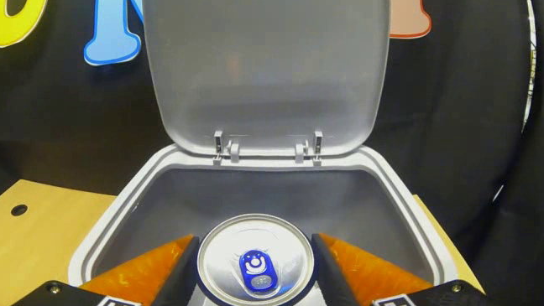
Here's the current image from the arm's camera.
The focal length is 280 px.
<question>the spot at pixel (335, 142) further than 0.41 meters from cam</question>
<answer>no</answer>
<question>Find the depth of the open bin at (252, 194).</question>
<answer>Looks like 26.3 centimeters.</answer>
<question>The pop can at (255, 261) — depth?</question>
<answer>Somewhere near 11.0 centimeters.</answer>
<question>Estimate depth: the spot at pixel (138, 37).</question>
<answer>The depth is 34.4 centimeters.</answer>
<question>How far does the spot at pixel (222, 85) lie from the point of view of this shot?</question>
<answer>20.2 centimeters from the camera.</answer>
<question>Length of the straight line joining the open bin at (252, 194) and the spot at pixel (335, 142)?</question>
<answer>I get 9.9 centimeters.</answer>
